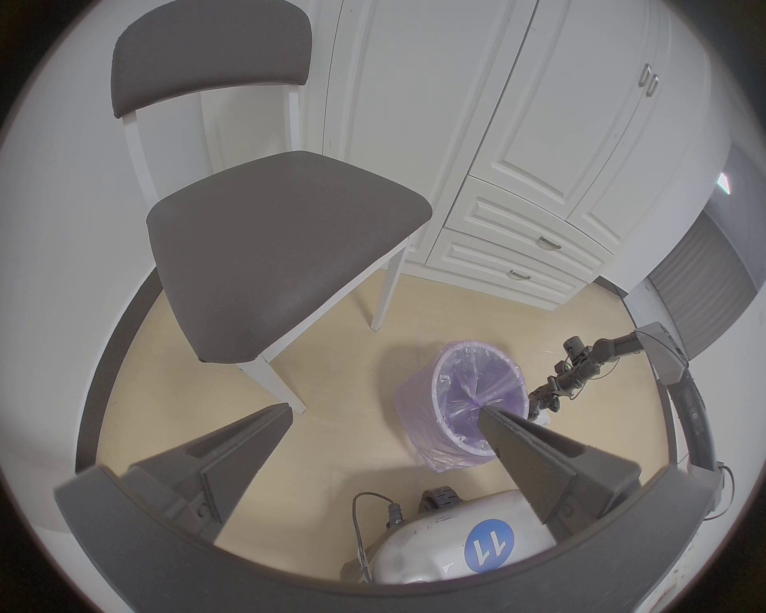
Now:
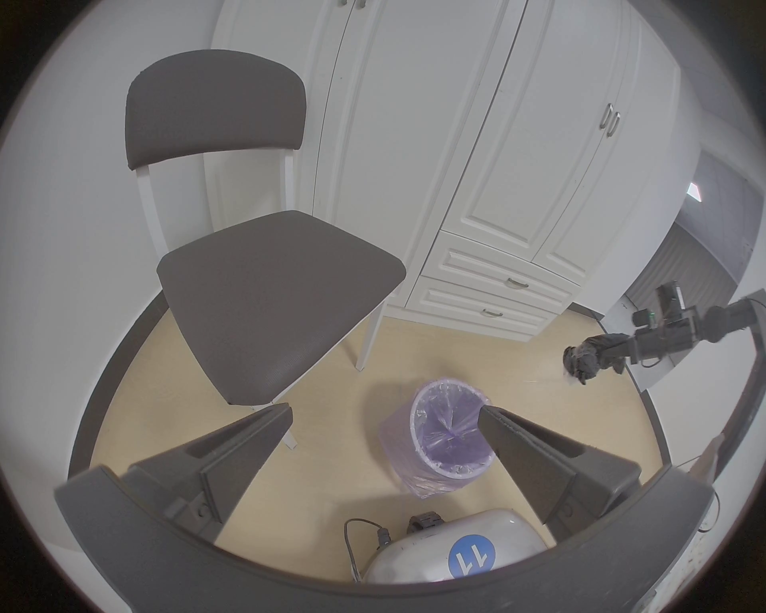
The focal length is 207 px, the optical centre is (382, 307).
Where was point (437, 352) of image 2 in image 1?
[458, 315]
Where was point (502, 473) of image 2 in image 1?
hidden
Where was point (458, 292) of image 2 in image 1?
[485, 249]
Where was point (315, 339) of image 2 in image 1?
[317, 277]
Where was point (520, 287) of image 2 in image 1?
[552, 248]
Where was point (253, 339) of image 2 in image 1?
[237, 277]
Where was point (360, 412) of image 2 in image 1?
[375, 376]
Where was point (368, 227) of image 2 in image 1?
[385, 171]
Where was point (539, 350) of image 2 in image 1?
[564, 321]
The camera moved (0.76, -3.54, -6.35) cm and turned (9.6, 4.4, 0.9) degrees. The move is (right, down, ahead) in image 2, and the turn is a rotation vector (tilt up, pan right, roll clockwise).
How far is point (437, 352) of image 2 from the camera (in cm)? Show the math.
Match in image 1: (458, 315)
Lens distortion: small
With the camera's turn undone = (458, 315) rotated by (-9.6, -4.4, -0.9) degrees = (442, 349)
Parallax in x = 442 - 437 = 5 px, too small to triangulate
Depth by eye ~ 85.1 cm
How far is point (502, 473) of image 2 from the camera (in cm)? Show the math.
Match in image 1: hidden, so can't triangulate
Depth by eye ~ 52.7 cm
